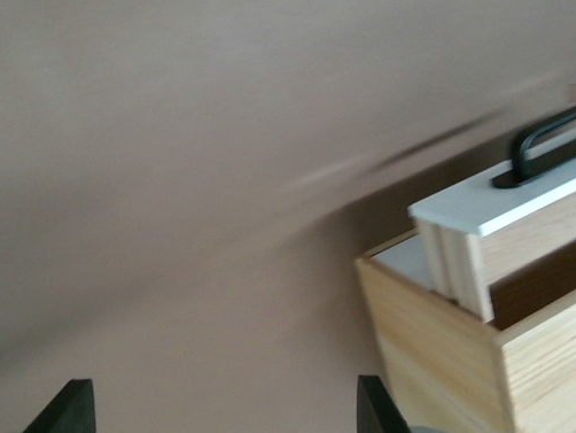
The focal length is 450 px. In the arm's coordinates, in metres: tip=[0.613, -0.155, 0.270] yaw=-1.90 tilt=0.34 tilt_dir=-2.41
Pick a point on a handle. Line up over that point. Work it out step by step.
Handle: pixel (526, 169)
Where the gripper would land: (158, 216)
Error right in the picture: about 0.272 m
Error up in the picture: about 0.046 m
Picture right, in the arm's axes = (cos(yaw), sin(yaw)) = (cos(-1.90), sin(-1.90)) = (-0.323, -0.946)
Picture up, in the arm's axes = (-sin(yaw), cos(yaw)) = (0.946, -0.323)
Move = error right * picture right + error up * picture up = 0.272 * (-0.323, -0.946) + 0.046 * (0.946, -0.323) = (-0.044, -0.272) m
Target = tip + move = (0.613, -0.155) + (-0.044, -0.272) = (0.569, -0.427) m
Length of the move = sqrt((-0.044)^2 + (-0.272)^2) = 0.276 m
Lined up to begin with (within 0.02 m)? 0.276 >= 0.02, so no
